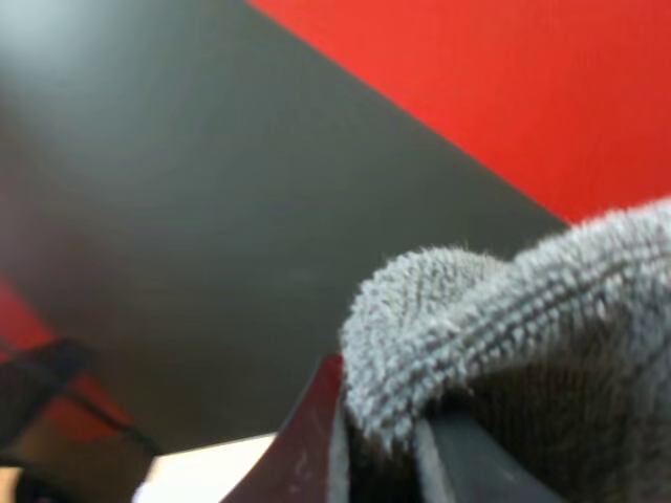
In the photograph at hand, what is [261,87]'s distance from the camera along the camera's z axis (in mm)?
719

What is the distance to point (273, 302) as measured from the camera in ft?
3.169

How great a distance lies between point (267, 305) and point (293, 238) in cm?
14.9

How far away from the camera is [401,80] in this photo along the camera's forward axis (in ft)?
2.207

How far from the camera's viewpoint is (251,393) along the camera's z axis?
1.141 m

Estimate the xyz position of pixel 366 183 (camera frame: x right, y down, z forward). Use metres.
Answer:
(0.029, -0.095, 0.781)

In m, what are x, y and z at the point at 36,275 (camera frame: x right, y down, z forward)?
(-0.508, 0.023, 1.065)

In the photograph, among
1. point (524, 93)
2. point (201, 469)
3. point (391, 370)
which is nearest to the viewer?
point (391, 370)

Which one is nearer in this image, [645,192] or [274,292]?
[645,192]

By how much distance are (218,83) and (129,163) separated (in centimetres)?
19.7

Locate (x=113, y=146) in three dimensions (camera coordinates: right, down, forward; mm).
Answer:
(-296, -149, 829)

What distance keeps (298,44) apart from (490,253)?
1.115 feet

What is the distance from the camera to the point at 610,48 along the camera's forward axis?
23.55 inches

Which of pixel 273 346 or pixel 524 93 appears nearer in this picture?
pixel 524 93

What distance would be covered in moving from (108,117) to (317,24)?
309mm

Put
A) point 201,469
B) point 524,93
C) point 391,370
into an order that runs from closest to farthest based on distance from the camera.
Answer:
point 391,370
point 524,93
point 201,469

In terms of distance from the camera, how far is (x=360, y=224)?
82.8 cm

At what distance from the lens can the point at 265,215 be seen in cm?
85.4

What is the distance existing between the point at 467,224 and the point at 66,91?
51.6 centimetres

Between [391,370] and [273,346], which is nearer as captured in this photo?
[391,370]

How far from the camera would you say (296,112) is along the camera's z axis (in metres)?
0.733

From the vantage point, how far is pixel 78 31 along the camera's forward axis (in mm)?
723

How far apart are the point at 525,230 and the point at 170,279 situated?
0.537 meters
